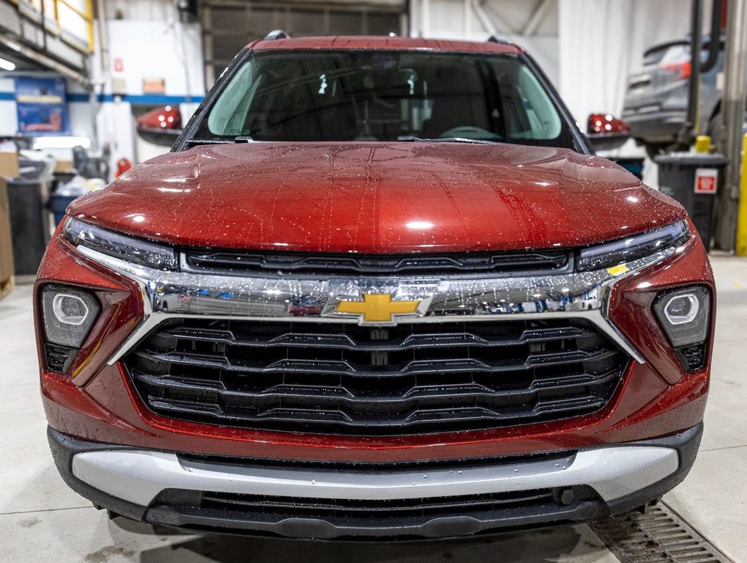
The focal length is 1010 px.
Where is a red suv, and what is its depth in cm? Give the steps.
Location: (374, 309)
Endpoints: (39, 320), (714, 299)
Size in the image = √((714 - 39)² + (320 - 299)²) = 675 px
Actual size ≈ 171.5 cm
Depth = focal length × actual size / size in the image = 1010 × 171.5 / 675 = 256.6 cm
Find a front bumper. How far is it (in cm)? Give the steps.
Location: (375, 491)
Endpoints: (79, 491), (688, 469)
Size in the image = √((688 - 79)² + (491 - 469)²) = 609 px
Actual size ≈ 154.6 cm
Depth = focal length × actual size / size in the image = 1010 × 154.6 / 609 = 256.4 cm
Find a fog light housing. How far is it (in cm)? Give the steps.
Location: (66, 323)
Endpoints: (57, 372), (72, 287)
Size in the image = √((72 - 57)² + (372 - 287)²) = 86 px
Actual size ≈ 22.2 cm
Depth = focal length × actual size / size in the image = 1010 × 22.2 / 86 = 260.7 cm
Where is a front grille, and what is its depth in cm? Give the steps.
Location: (375, 374)
Endpoints: (132, 374), (622, 374)
Size in the image = 622 - 132 = 490 px
Actual size ≈ 123.4 cm
Depth = focal length × actual size / size in the image = 1010 × 123.4 / 490 = 254.4 cm
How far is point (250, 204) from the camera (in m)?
2.644
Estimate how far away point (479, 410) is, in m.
2.555
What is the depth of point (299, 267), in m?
2.495
